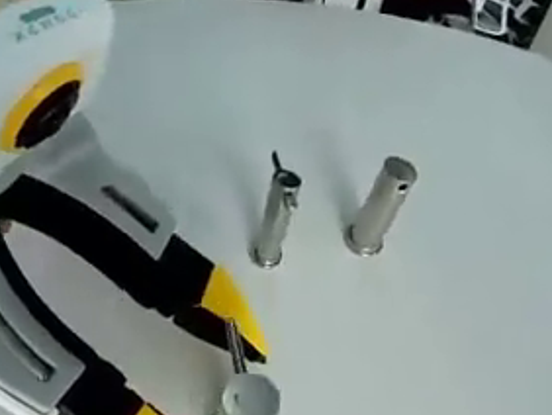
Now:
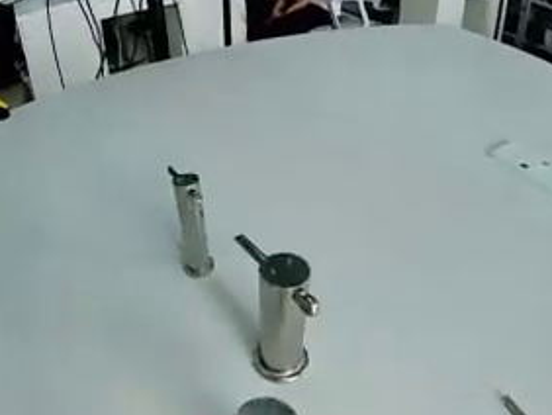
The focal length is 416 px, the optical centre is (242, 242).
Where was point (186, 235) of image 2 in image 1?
[265, 228]
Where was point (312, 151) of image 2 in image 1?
[415, 168]
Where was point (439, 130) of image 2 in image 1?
[540, 194]
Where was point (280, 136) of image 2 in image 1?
[391, 137]
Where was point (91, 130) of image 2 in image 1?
[203, 54]
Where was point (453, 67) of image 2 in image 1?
out of view
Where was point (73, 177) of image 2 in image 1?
[170, 102]
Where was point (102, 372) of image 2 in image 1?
[137, 332]
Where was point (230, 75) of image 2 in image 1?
[360, 45]
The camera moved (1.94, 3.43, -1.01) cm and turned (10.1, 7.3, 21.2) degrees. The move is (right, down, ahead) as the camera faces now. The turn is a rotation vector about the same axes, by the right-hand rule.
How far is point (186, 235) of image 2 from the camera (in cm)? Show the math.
Match in image 1: (265, 228)
Lens distortion: small
Without the rotation = (265, 228) rotated by (-10.1, -7.3, -21.2) degrees = (220, 303)
Shift in y = 303 - 235 = 68 px
Pixels from centre = 303 - 242 = 61 px
Depth = (focal length · move down - pixels from centre · move ahead) / shift = (416 · 3.43 - 61 · (-1.01)) / 68 = (1426.88 - (-61.61)) / 68 = 1488.49 / 68 = 21.9 cm
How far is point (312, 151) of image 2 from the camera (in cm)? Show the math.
Match in image 1: (415, 168)
Lens distortion: too large to triangulate
Depth by eye ≈ 34.8 cm
